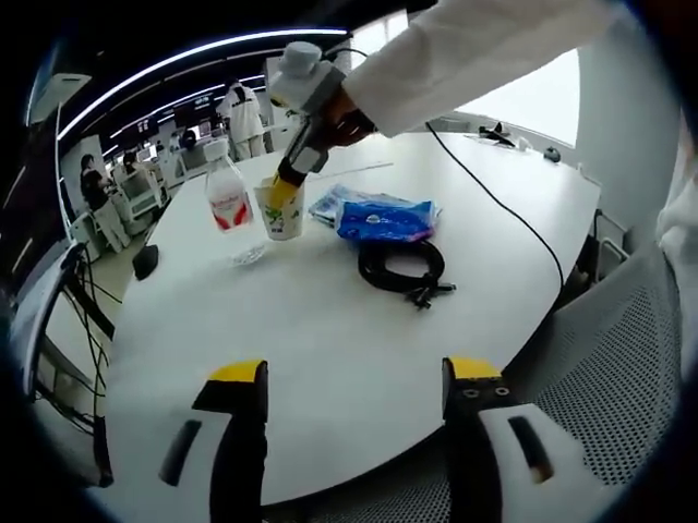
Prompt: If I'm looking through this camera, how far away is the surface at (201, 416)?
1) 54 mm
2) 86 mm
3) 33 mm
Response: 1)

Prompt: Distance, the surface at (201, 416) to the surface at (435, 418)?
1) 235 mm
2) 164 mm
Response: 2)

Prompt: camera to the surface at (332, 98) distance pls
1) 197 mm
2) 414 mm
Response: 1)

Prompt: From the camera's viewpoint, is the surface at (266, 173) closer in than the surface at (435, 418)?
1) Yes
2) No
Response: 2)

Prompt: what's the real distance the surface at (266, 173) to the surface at (192, 376)
1) 1099 mm
2) 664 mm
3) 1817 mm
Response: 2)

Prompt: Which lies at the greater depth: the surface at (192, 376) or the surface at (394, 218)?
1) the surface at (192, 376)
2) the surface at (394, 218)
Response: 2)

Prompt: Estimate depth: the surface at (468, 349).
1) 115 mm
2) 189 mm
Response: 2)

